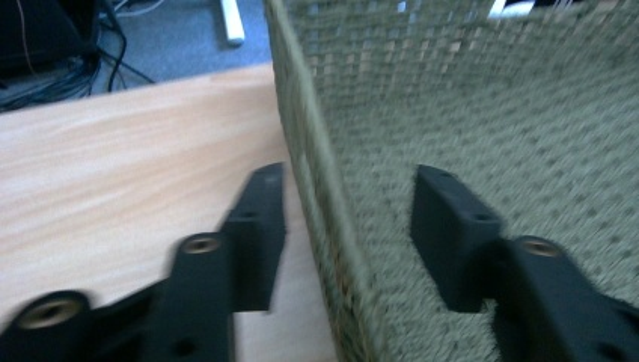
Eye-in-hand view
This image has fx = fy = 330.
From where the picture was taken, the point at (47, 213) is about 22.4 centimeters away.
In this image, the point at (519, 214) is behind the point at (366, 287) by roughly 14.4 centimeters.
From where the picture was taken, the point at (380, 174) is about 23.5 centimeters away.
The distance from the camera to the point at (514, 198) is 22.3 centimeters.
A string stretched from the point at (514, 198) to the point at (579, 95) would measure 13.6 centimeters.
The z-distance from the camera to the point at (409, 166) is 23.8 centimeters.
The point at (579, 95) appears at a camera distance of 27.9 centimeters.
